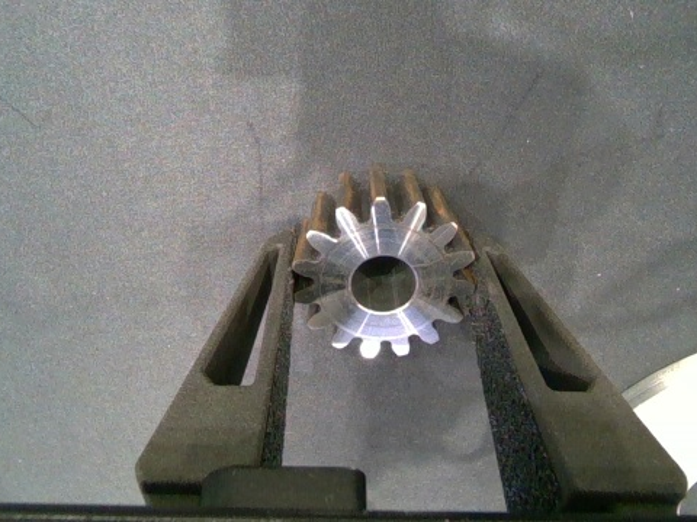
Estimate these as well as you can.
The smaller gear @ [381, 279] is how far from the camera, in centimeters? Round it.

12 cm

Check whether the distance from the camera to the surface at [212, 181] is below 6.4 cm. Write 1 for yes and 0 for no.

0

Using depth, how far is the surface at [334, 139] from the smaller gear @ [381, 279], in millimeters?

37 mm

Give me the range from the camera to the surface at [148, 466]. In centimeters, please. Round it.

6 cm

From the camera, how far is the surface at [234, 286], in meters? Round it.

0.14 m

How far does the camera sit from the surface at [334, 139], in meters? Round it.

0.12 m

